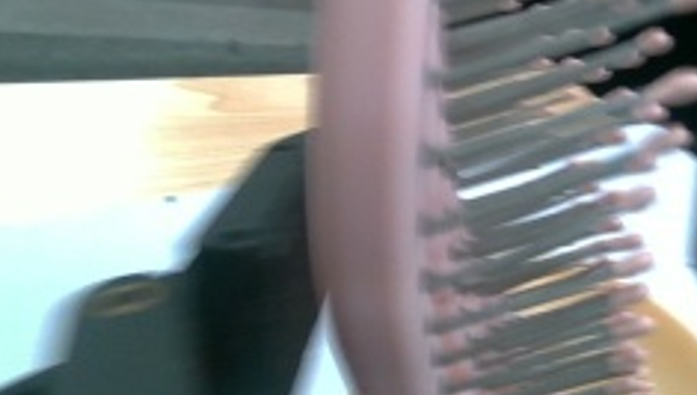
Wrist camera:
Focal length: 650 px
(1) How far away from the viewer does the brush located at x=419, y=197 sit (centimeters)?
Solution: roughly 6.3 cm
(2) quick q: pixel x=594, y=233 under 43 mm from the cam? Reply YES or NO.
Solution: NO
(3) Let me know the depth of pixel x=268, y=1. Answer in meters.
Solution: roughly 1.861 m
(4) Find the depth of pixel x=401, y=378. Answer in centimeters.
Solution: roughly 7.2 cm
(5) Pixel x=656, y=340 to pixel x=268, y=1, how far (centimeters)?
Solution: roughly 182.5 cm
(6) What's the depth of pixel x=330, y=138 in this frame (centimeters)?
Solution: roughly 6.2 cm
